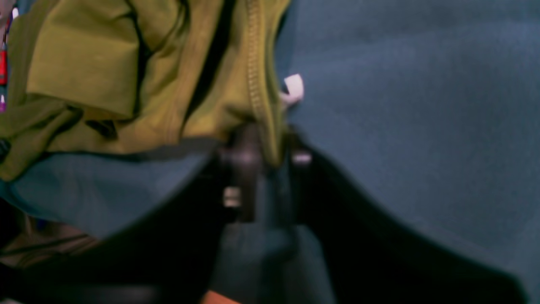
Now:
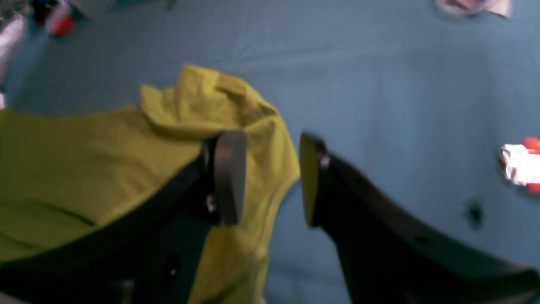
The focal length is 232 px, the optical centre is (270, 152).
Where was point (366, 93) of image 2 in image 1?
out of view
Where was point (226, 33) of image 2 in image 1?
out of view
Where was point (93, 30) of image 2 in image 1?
out of view
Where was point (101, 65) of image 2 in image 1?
out of view
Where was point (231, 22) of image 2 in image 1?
out of view
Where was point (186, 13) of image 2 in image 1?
out of view
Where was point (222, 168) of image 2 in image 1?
moved
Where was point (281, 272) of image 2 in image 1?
[314, 51]
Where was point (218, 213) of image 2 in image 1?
on the gripper
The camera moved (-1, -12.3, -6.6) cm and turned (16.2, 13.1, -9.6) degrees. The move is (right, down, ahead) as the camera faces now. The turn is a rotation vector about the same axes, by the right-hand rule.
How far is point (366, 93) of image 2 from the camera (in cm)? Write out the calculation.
Same point in image 1: out of view, so can't triangulate
Depth by eye ≈ 23.5 cm
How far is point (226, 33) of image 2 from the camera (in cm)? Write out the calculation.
Same point in image 1: out of view, so can't triangulate
Depth by eye ≈ 31.3 cm
